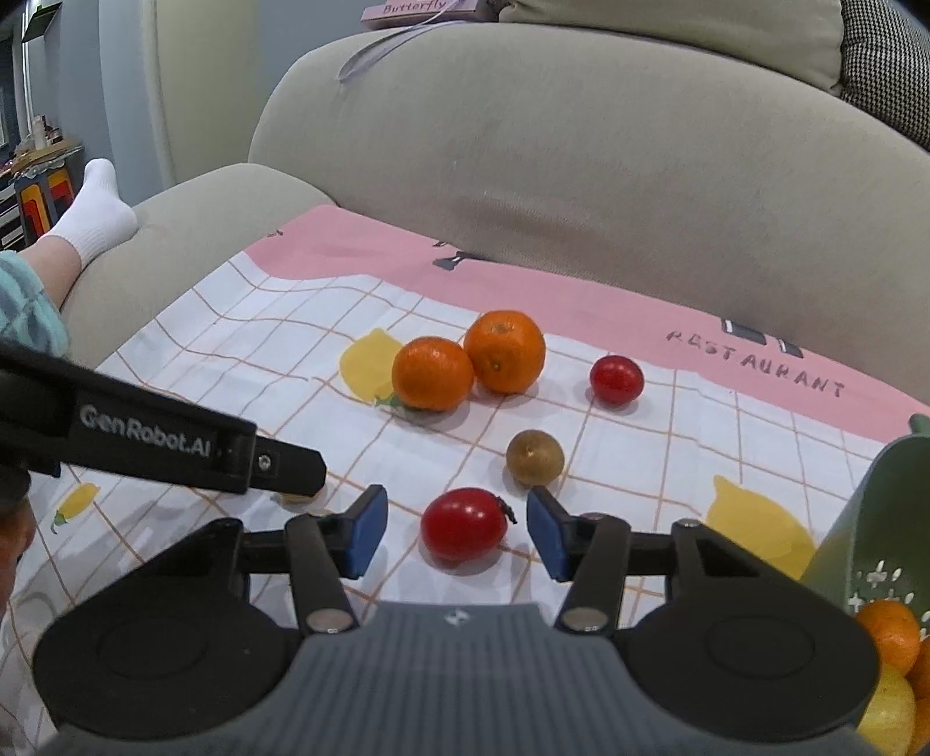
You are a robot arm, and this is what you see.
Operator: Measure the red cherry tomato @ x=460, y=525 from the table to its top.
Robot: approximately 2.3cm
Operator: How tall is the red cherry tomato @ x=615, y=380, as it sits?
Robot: approximately 2.2cm
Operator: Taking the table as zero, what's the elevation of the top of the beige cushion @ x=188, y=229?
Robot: approximately 7.2cm
